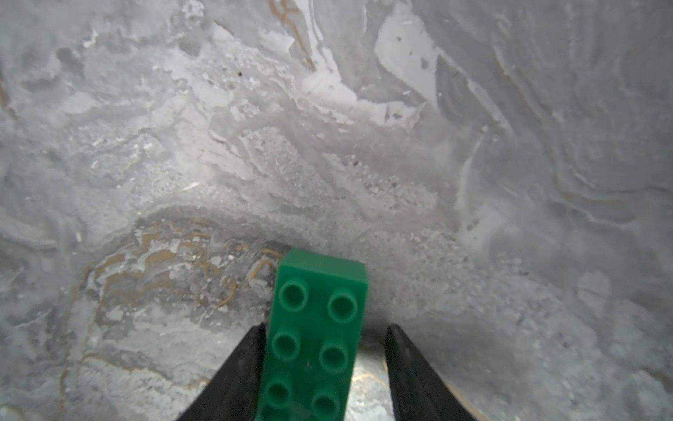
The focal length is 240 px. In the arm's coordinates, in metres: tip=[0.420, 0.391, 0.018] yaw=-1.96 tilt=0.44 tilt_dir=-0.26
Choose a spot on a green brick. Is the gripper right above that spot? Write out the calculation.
Green brick: at (317, 291)
Spot straight below the gripper: (328, 340)
Gap right in the picture ≈ -0.003 m
Gap up in the picture ≈ 0.025 m
Picture right, in the arm's axes = (cos(yaw), sin(yaw)) = (cos(-1.96), sin(-1.96)) = (-0.379, -0.925)
Picture up, in the arm's axes = (-sin(yaw), cos(yaw)) = (0.925, -0.379)
Move = gap right * picture right + gap up * picture up = -0.003 * (-0.379, -0.925) + 0.025 * (0.925, -0.379) = (0.024, -0.007) m
Goal = tip + move = (0.420, 0.391) + (0.024, -0.007) = (0.444, 0.384) m
Distance to move = sqrt(0.024^2 + (-0.007)^2) = 0.025 m
Lined up (within 0.02 m)? 0.025 >= 0.02, so no
